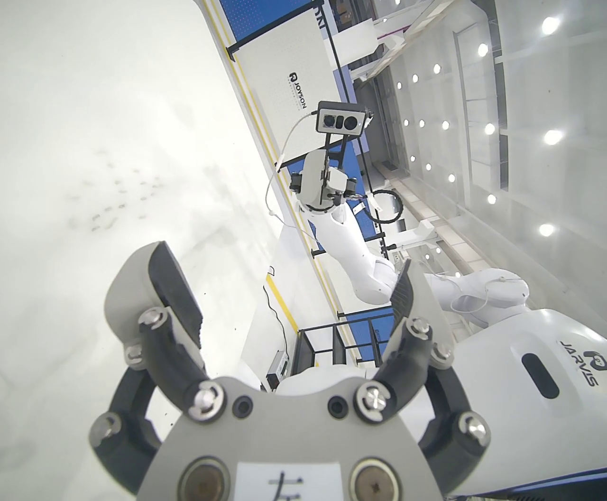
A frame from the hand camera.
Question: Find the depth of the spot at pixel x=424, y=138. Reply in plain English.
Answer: The spot at pixel x=424, y=138 appears at a camera distance of 582 cm.

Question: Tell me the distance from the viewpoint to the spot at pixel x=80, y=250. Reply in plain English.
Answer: The spot at pixel x=80, y=250 lies at roughly 17 cm from the camera.

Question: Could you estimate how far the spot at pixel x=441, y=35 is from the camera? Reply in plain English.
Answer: In this image, the depth of the spot at pixel x=441, y=35 is roughly 408 cm.

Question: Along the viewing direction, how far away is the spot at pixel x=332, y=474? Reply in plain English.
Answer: The camera's distance to the spot at pixel x=332, y=474 comes out to 5 cm.

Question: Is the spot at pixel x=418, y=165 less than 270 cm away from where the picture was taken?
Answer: no

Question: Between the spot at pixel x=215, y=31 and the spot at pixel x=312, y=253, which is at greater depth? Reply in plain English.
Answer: Between the spot at pixel x=312, y=253 and the spot at pixel x=215, y=31, the one that lies farther from the camera is the spot at pixel x=312, y=253.

